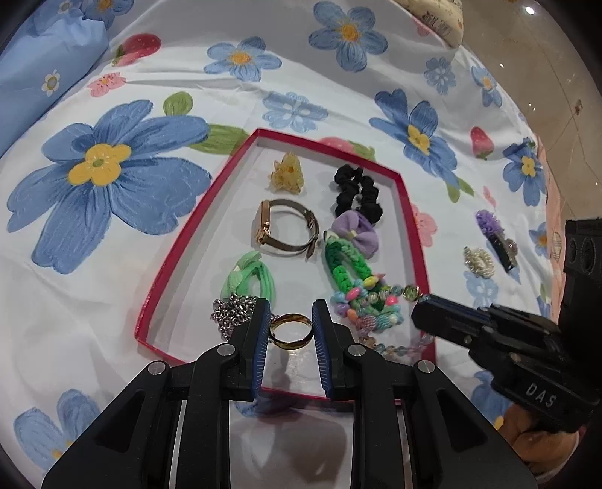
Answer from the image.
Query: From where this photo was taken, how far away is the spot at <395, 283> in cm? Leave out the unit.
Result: 21
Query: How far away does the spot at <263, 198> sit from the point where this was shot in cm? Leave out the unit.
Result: 24
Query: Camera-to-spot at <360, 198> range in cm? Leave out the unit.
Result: 26
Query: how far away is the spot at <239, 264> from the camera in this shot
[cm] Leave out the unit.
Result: 17
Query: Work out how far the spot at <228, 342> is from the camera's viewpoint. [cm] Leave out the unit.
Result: 9
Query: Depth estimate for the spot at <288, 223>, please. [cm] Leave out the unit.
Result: 22
